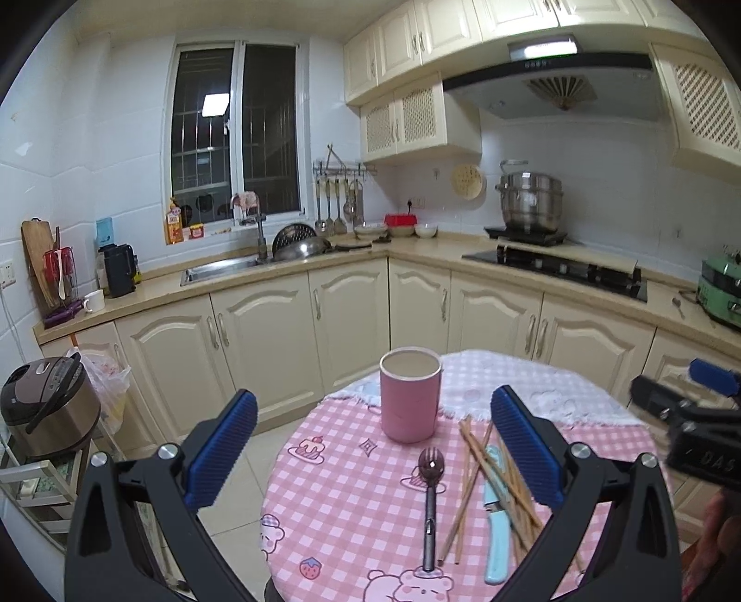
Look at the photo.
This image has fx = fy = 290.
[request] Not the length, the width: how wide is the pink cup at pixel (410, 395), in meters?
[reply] 0.076 m, roughly.
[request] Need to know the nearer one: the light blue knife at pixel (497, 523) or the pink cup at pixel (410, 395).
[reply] It's the light blue knife.
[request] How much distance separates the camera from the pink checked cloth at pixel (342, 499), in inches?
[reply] It's about 10.7 in away.
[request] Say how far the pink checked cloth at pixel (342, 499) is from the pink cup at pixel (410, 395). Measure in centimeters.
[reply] It comes to 15.0 cm.
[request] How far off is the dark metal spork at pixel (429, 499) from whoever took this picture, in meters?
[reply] Somewhere near 0.265 m.
